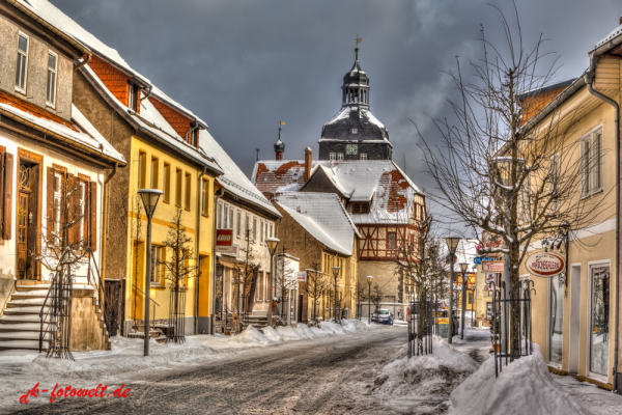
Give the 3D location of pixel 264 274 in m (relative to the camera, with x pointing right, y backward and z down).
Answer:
(-2.69, -44.31, 3.90)

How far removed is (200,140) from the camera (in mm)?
39031

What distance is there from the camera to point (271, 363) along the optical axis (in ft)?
63.3

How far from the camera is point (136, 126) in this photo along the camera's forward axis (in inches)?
979

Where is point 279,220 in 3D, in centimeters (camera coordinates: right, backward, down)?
(-201, -4838, 83)

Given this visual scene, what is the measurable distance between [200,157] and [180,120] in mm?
2010

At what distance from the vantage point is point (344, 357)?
2311 cm

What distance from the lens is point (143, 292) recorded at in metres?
26.0

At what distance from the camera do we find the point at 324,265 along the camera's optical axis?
202 feet

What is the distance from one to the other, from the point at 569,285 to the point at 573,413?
8.57 metres

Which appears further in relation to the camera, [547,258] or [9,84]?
[9,84]

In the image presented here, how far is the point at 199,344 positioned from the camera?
22531 mm

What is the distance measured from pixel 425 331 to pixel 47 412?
11.9 metres

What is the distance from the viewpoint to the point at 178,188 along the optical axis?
2994cm

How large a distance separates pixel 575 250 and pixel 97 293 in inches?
484

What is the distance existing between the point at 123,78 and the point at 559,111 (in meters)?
16.0

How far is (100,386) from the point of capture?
12.5 m

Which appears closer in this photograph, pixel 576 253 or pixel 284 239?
pixel 576 253

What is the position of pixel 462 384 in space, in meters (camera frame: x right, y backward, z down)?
(2.30, -11.49, 2.68)

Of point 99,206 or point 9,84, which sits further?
point 99,206

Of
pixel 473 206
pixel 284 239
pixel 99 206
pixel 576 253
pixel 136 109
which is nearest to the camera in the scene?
pixel 473 206

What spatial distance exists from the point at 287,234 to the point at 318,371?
42782 millimetres

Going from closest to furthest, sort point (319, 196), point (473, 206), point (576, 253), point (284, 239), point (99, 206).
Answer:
1. point (473, 206)
2. point (576, 253)
3. point (99, 206)
4. point (284, 239)
5. point (319, 196)
